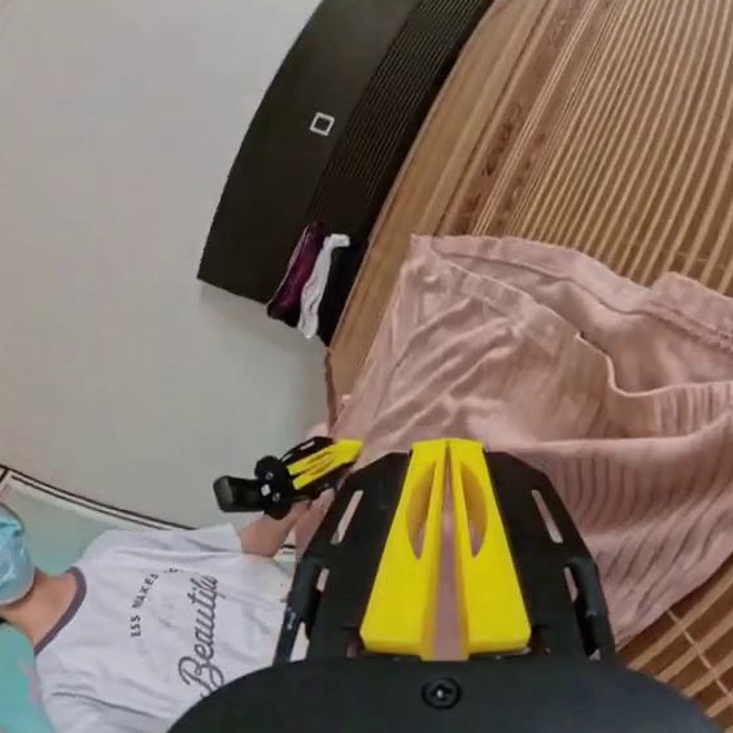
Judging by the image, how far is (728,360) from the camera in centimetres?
9.4

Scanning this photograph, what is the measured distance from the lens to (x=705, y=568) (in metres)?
0.078

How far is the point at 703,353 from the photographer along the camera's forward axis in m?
0.105

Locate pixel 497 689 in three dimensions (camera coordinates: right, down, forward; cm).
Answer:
(1.6, 4.6, 3.7)

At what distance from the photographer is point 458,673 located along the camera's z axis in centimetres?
4.1

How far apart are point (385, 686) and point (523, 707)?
20 mm

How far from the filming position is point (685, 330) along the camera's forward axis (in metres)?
0.115

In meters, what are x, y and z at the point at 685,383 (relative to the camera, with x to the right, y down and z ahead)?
(0.128, 0.004, 0.110)

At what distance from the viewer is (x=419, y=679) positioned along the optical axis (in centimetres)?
4.1

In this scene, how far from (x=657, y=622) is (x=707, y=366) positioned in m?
0.107

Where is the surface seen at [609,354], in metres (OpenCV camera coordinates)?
(0.114, -0.008, 0.148)

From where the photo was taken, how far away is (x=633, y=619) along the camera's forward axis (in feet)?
0.313

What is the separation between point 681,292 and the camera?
11.8 cm

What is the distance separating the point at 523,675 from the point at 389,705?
2.0cm

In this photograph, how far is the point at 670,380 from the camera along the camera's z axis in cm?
11.9
